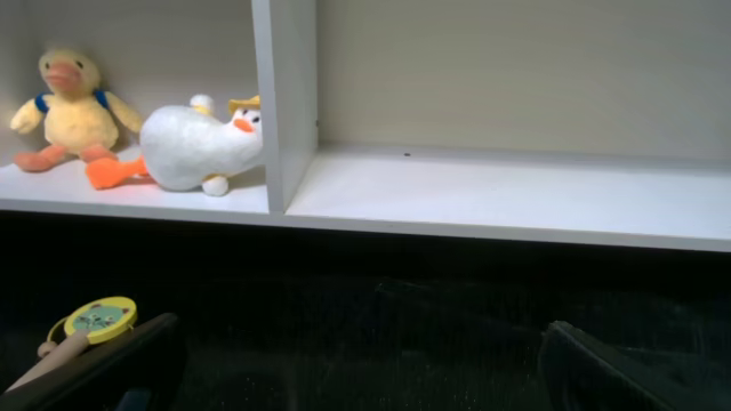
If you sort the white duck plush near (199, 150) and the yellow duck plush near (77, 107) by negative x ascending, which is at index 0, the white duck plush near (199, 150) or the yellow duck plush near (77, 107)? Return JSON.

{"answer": "the white duck plush"}

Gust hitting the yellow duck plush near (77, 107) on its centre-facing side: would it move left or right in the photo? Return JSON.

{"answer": "left"}

